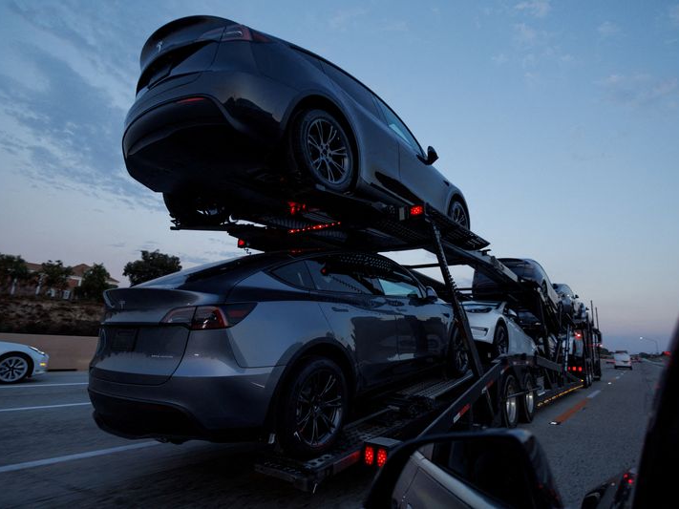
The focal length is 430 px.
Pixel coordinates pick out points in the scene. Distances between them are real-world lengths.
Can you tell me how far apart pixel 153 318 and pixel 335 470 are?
62.7 inches

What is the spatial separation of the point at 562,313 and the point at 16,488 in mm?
12289

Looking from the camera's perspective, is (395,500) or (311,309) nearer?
(395,500)

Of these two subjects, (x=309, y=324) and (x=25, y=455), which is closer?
(x=309, y=324)

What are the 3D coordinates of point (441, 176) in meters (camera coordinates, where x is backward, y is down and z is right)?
(-6.57, -1.19, 1.55)

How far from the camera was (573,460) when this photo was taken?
14.9ft

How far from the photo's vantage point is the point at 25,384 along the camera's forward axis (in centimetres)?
887

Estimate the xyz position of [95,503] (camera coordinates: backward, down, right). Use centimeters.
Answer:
(-290, 172, -168)

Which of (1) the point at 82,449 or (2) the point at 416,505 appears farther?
(1) the point at 82,449

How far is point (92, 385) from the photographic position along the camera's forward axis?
9.97ft

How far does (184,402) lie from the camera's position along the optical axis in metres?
2.58

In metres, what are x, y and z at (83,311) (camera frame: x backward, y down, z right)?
(-22.27, 3.03, -13.55)

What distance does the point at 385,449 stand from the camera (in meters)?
2.70

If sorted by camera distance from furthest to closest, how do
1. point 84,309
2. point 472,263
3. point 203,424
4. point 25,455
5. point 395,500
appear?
1. point 84,309
2. point 472,263
3. point 25,455
4. point 203,424
5. point 395,500

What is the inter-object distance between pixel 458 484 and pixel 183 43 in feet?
12.5

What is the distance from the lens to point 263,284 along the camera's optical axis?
3.06 m

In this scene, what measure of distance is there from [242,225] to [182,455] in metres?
2.38

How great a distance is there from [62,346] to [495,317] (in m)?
13.9

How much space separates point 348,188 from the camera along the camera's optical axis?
164 inches

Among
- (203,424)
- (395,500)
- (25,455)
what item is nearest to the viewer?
(395,500)

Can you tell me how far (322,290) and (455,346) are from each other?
2.54 m

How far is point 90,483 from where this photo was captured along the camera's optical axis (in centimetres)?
330

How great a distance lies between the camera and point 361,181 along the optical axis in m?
4.36
